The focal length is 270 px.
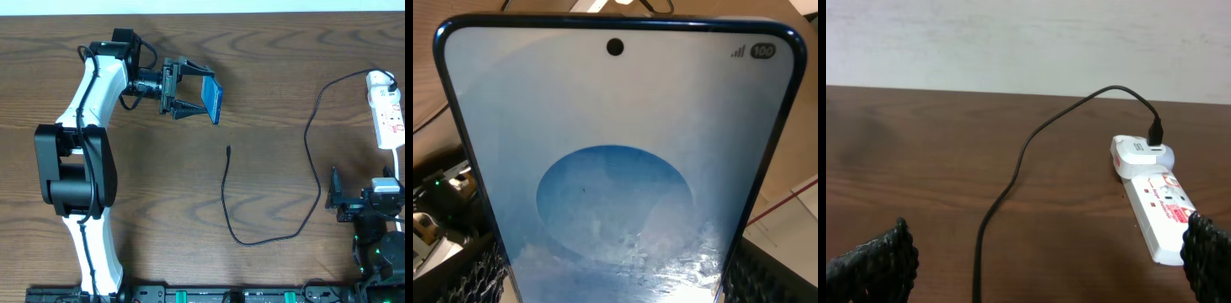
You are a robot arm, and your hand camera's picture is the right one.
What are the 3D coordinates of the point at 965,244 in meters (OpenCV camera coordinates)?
(-0.063, 0.094, 0.279)

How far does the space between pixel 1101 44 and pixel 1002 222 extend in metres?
0.417

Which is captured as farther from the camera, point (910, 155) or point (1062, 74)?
point (1062, 74)

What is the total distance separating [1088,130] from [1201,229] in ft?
1.314

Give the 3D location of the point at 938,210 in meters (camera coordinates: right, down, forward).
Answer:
(-0.102, 0.068, 0.316)

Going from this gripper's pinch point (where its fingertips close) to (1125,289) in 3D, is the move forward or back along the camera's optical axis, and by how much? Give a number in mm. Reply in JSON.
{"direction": "forward", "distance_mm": 144}

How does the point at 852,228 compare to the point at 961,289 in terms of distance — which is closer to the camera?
the point at 961,289

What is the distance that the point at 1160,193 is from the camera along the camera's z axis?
302 millimetres

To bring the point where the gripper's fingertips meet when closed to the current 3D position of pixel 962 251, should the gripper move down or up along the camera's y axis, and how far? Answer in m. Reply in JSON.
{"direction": "down", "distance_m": 0.064}

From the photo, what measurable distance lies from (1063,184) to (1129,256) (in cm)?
12.2

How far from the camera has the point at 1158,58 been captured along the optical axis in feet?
1.805

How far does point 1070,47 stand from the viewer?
54.8cm

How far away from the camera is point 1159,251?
0.252 m

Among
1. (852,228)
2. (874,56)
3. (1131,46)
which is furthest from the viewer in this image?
(874,56)

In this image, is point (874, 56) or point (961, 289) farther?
point (874, 56)

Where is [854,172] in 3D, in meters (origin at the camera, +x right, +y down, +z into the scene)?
(-0.229, 0.028, 0.372)

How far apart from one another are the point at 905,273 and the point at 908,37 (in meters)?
0.569

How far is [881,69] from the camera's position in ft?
1.945

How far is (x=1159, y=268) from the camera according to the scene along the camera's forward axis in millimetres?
255

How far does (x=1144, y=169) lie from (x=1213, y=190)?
0.116m

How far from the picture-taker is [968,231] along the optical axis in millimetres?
293

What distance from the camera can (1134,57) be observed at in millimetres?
552

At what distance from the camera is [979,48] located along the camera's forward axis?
0.559 metres

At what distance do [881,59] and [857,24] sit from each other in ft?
0.239

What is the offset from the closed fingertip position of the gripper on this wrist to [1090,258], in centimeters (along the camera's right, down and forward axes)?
(5.6, 7.0, 17.0)

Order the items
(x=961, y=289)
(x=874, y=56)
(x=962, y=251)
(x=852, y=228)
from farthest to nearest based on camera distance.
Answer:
(x=874, y=56) → (x=852, y=228) → (x=962, y=251) → (x=961, y=289)

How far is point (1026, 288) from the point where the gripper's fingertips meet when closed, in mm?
169
